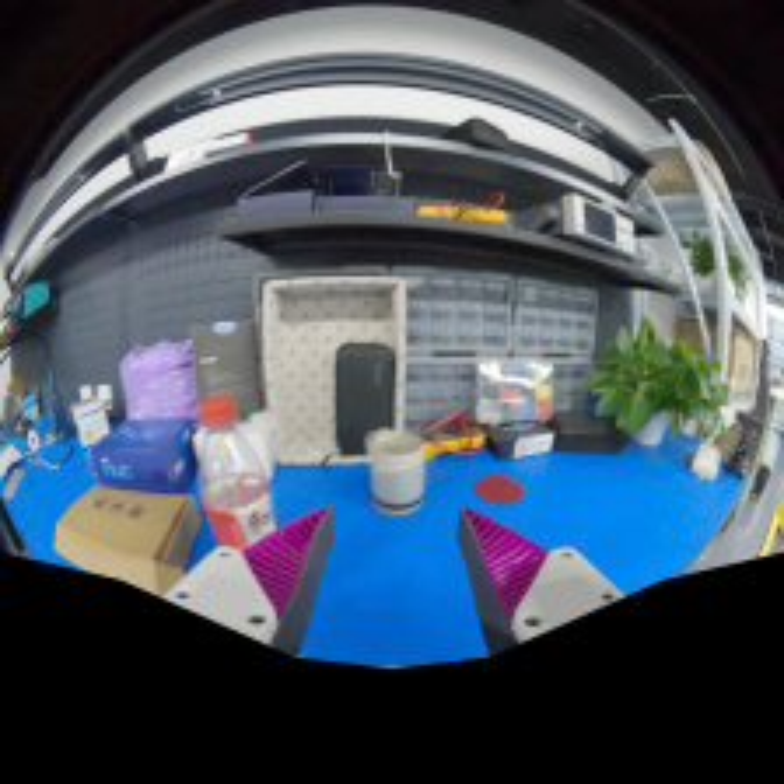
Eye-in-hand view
Q1. Let me check the distance from the purple bag located at (159, 383) to the white cup located at (397, 456). Report lengths in inches.
A1. Approx. 20.4 inches

Q2. Determine the physical width of the white cup located at (397, 456). Report lengths in inches.
A2. Approx. 3.0 inches

Q3. Quick one: depth of the purple bag located at (159, 383) in inches?
A3. Approx. 19.8 inches

